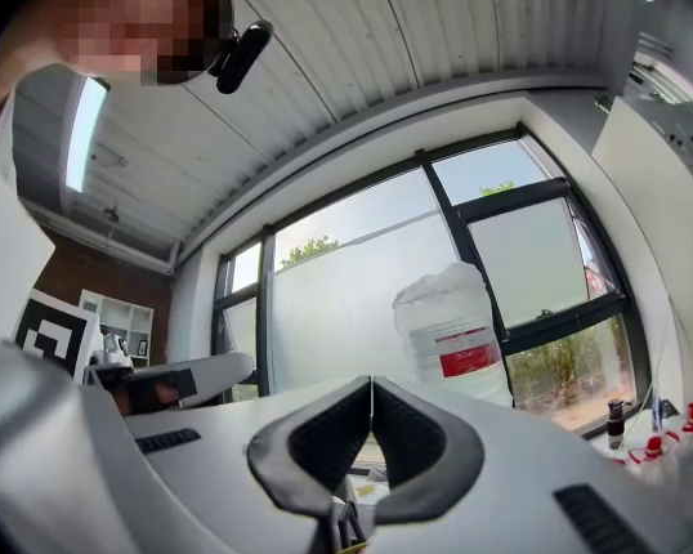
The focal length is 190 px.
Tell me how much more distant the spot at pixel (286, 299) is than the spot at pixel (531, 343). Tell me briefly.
Something like 0.96 m.
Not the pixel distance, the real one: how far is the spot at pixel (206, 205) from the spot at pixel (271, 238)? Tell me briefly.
Around 0.94 m, point to point.
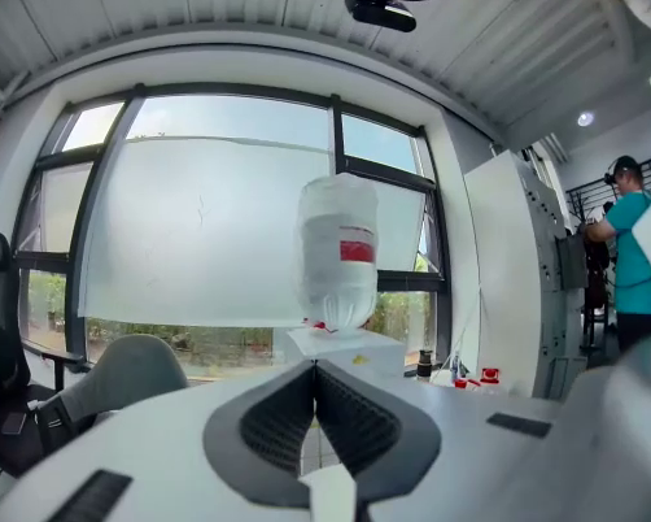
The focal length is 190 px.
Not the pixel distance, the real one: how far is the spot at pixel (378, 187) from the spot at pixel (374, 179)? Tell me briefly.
Around 0.07 m, point to point.
